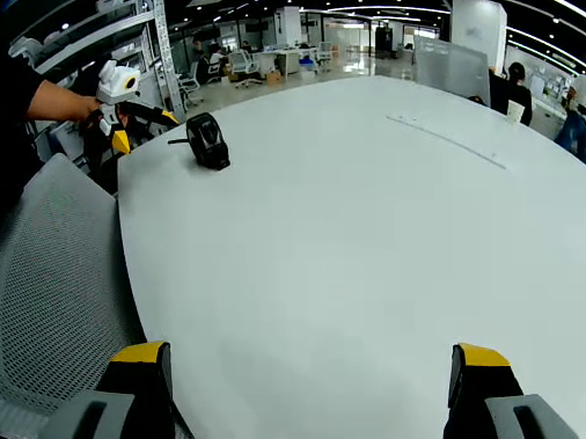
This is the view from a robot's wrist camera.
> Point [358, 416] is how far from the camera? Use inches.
~4.9 in
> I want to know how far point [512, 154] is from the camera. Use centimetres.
~36.6 cm
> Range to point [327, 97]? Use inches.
~26.3 in
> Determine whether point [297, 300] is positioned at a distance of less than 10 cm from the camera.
no
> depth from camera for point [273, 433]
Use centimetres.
~12.1 cm
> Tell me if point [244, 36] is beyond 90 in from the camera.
yes
